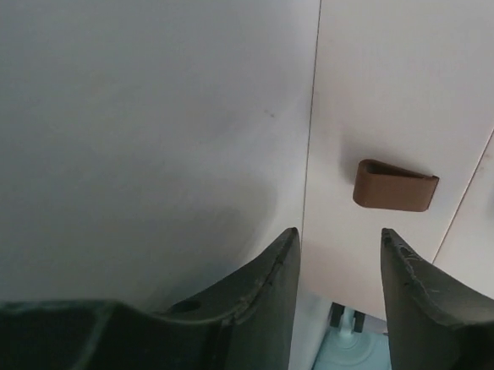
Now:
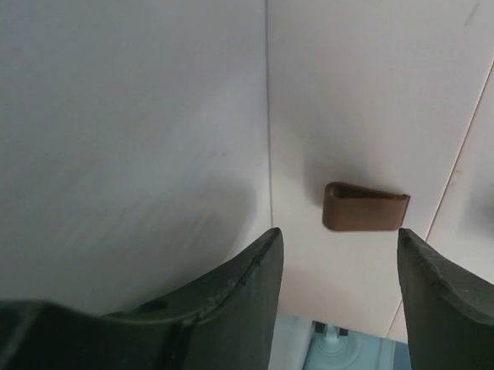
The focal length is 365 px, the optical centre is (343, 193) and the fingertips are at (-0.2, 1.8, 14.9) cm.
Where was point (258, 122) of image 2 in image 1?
[302, 102]
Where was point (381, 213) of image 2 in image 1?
[410, 192]
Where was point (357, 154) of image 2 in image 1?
[391, 135]
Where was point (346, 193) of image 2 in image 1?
[379, 170]
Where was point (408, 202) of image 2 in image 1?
[437, 183]
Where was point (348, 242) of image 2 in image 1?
[376, 220]
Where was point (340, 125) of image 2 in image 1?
[378, 104]
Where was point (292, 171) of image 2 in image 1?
[329, 146]
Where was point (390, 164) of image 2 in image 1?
[422, 146]
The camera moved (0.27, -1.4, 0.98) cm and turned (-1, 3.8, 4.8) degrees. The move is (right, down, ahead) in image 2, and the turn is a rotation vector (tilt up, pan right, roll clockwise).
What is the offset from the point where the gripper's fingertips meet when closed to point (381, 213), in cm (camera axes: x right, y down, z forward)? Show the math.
Same point in image 1: (410, 192)
Lens distortion: small
Without the rotation = (410, 192) rotated by (1, -3.8, -4.8) degrees = (385, 181)
Disparity in y = 181 - 213 = -32 px
Pixels from centre = 181 - 193 = -12 px
Depth = (focal length * move down - pixels from centre * move ahead) / disparity = (365 * (-1.4) - (-12) * 0.98) / (-32) = (-511 - (-11.76)) / (-32) = -499.24 / (-32) = 15.6 cm
Right of the camera = (x - centre x) * depth / focal length = (381 - 343) * 15.6 / 365 = 1.6 cm
Down from the camera = (y - centre y) * depth / focal length = (213 - 193) * 15.6 / 365 = 0.9 cm
From the fingertips = (right, down, depth) - fingertips = (1.6, 0.9, 15.6) - (-0.2, 1.8, 14.9) = (1.8, -0.9, 0.7) cm
Between the fingers? maybe
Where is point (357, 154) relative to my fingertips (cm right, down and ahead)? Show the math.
Same point in image 1: (391, 135)
Lens distortion: small
Without the rotation = (391, 135) rotated by (1, -3.8, -4.8) degrees = (361, 126)
Disparity in y = 126 - 154 = -28 px
Pixels from centre = 126 - 193 = -67 px
Depth = (focal length * move down - pixels from centre * move ahead) / disparity = (365 * (-1.4) - (-67) * 0.98) / (-28) = (-511 - (-65.66)) / (-28) = -445.34 / (-28) = 15.9 cm
Right of the camera = (x - centre x) * depth / focal length = (357 - 343) * 15.9 / 365 = 0.6 cm
Down from the camera = (y - centre y) * depth / focal length = (154 - 193) * 15.9 / 365 = -1.7 cm
From the fingertips = (right, down, depth) - fingertips = (0.6, -1.7, 15.9) - (-0.2, 1.8, 14.9) = (0.8, -3.5, 1.0) cm
Between the fingers? no
